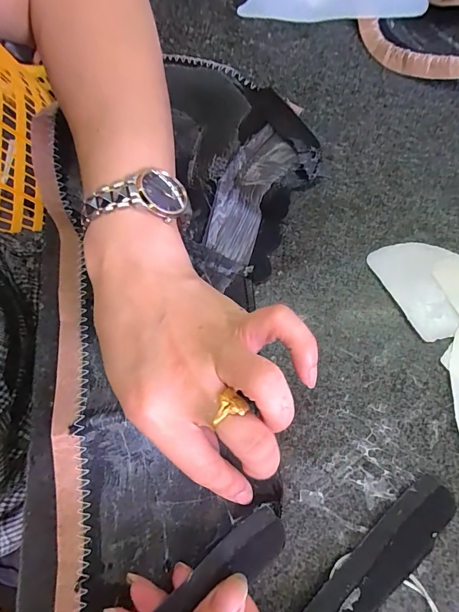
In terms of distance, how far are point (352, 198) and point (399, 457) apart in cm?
17.9

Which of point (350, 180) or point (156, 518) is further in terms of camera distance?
point (350, 180)

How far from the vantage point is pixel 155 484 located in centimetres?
20.3

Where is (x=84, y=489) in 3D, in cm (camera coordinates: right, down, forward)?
(-8.1, 10.6, 20.2)

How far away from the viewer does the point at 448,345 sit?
220 mm

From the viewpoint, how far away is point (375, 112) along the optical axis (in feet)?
0.984

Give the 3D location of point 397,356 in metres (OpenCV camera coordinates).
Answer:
(0.105, 0.034, 0.221)

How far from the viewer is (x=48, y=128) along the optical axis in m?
0.275

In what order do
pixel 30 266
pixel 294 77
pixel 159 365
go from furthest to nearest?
pixel 30 266
pixel 294 77
pixel 159 365

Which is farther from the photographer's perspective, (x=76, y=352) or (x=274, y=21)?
(x=274, y=21)

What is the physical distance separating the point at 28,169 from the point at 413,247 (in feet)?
2.551

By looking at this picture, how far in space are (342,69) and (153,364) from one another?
11.85 inches

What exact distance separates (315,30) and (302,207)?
0.604 ft

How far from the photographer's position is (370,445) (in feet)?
0.662

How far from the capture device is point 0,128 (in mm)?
713

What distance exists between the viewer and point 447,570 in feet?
0.571

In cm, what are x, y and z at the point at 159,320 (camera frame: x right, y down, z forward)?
(-3.2, 0.9, 17.3)

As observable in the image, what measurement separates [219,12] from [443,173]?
25.1 cm

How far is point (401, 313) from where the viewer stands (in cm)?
23.0

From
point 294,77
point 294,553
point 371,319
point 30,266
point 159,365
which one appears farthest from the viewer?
point 30,266

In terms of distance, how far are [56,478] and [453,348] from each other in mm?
249

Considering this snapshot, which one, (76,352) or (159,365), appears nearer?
(159,365)

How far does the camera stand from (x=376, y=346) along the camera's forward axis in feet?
0.738
